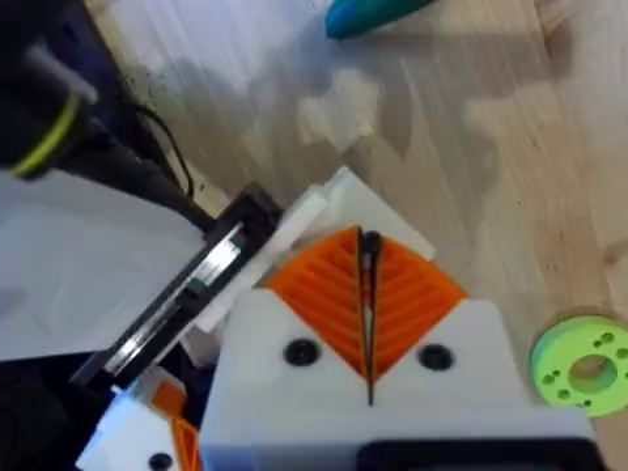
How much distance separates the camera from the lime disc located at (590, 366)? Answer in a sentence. In this image, the depth of the lime disc located at (590, 366) is roughly 38.0 centimeters.
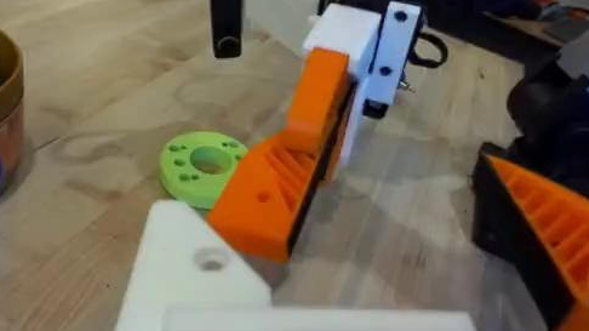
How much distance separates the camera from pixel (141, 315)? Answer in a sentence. In this image, the depth of pixel (141, 315) is roughly 11.1 centimeters.
